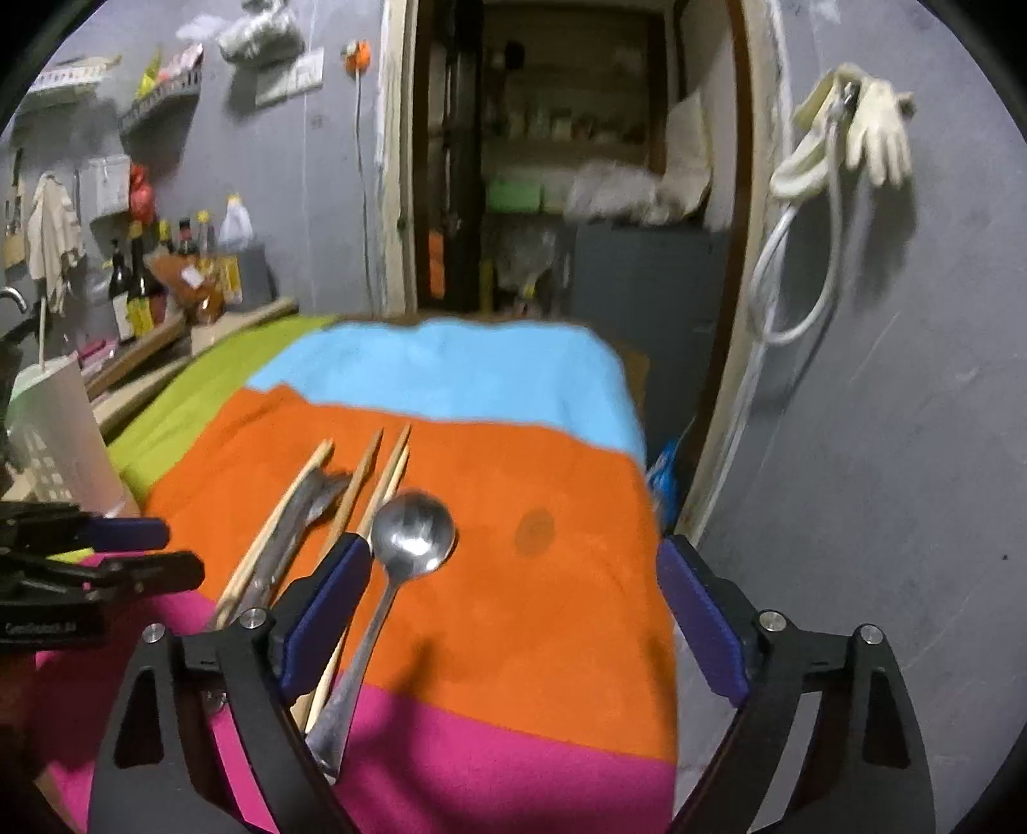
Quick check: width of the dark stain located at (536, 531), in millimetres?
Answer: 21 mm.
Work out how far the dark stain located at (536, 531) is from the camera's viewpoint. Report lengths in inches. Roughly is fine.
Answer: 8 in.
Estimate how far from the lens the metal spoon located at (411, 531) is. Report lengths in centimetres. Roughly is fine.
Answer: 19 cm.
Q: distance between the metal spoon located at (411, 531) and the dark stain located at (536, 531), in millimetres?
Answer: 65 mm.
